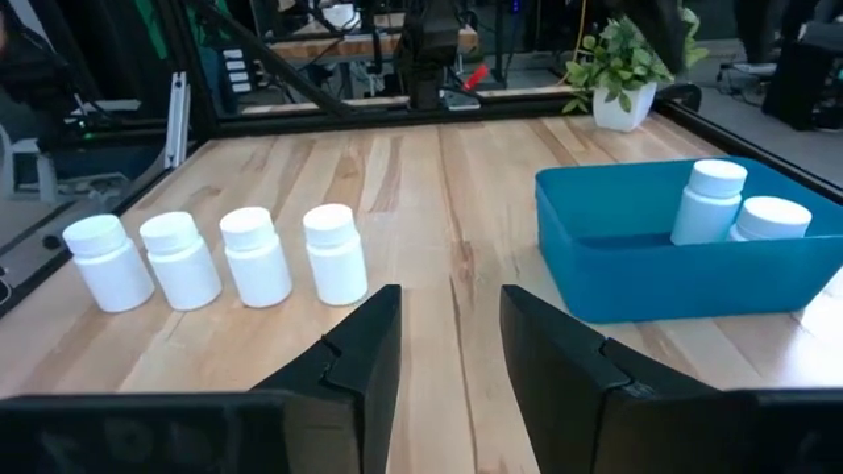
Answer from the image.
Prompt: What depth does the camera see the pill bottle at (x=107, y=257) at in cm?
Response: 32.1

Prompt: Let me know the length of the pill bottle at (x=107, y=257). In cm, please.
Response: 7.8

